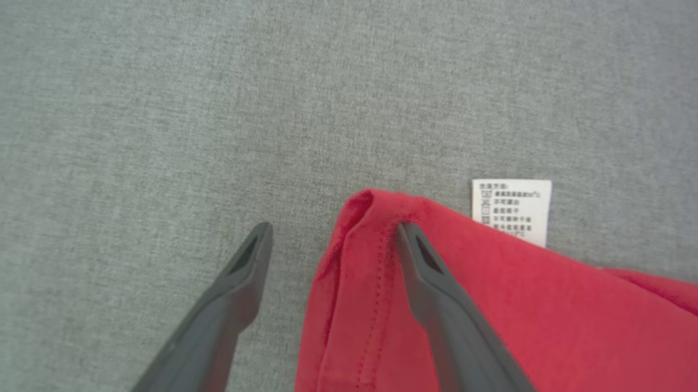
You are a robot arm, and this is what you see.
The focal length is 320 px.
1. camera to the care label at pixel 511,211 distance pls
Approximately 0.11 m
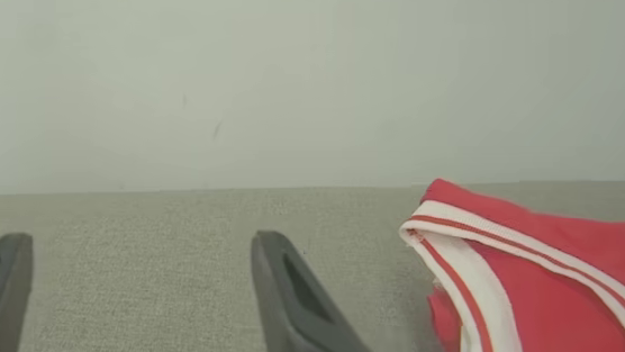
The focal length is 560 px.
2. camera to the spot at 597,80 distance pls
Approximately 0.61 m
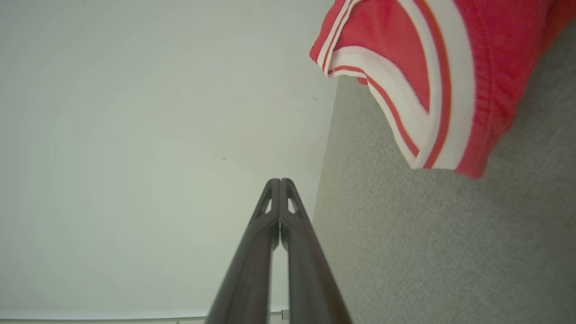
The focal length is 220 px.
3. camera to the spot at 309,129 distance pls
Approximately 0.59 m
